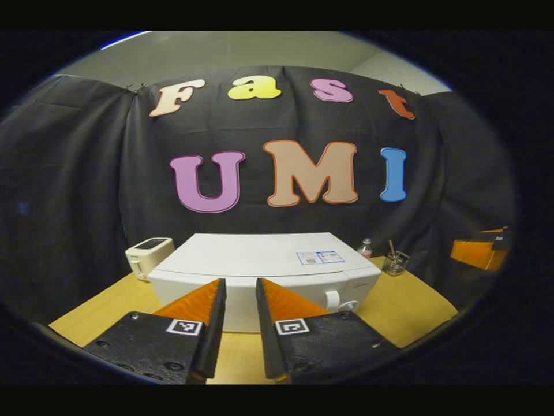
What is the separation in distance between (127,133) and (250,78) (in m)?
0.68

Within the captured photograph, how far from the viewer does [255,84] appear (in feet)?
1.96

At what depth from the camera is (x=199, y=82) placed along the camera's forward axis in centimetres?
59.0

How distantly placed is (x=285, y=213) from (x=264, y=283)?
57.5cm

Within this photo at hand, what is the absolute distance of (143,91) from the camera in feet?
1.93

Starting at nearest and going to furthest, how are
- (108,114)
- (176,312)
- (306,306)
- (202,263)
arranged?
(176,312) → (306,306) → (202,263) → (108,114)

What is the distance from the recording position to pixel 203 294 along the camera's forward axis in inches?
4.04

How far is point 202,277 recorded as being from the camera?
0.836ft

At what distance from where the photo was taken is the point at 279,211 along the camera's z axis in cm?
70.7

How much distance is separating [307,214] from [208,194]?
40.2cm

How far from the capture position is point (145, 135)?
64.3 centimetres

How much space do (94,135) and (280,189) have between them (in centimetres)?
90.0

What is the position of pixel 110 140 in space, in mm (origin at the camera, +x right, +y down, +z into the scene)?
(-775, -387, 553)

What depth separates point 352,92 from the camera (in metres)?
0.60

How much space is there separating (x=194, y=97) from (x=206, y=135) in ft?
0.75

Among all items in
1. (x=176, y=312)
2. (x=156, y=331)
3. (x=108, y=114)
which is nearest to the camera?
(x=156, y=331)

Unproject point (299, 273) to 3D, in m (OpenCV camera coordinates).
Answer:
(0.042, 0.124, 0.292)

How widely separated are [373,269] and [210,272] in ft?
0.96

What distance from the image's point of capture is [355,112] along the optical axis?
0.63 metres

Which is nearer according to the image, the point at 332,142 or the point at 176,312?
the point at 176,312

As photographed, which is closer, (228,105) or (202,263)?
(202,263)

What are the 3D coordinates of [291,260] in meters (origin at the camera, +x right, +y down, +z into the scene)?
(0.031, 0.117, 0.348)

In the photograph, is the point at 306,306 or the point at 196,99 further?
the point at 196,99
